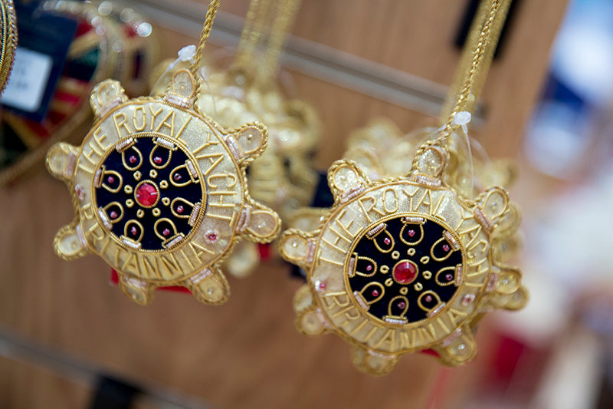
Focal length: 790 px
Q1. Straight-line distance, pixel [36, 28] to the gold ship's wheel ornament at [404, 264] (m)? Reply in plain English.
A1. Somewhere around 0.199m.

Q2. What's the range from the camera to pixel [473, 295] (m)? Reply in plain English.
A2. Around 0.302m.

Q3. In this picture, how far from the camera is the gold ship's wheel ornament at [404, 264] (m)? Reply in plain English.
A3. It's roughly 0.291m from the lens.

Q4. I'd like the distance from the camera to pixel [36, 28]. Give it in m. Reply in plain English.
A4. Depth: 0.358m.

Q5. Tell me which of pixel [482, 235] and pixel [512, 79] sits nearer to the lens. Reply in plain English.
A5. The nearer one is pixel [482, 235].

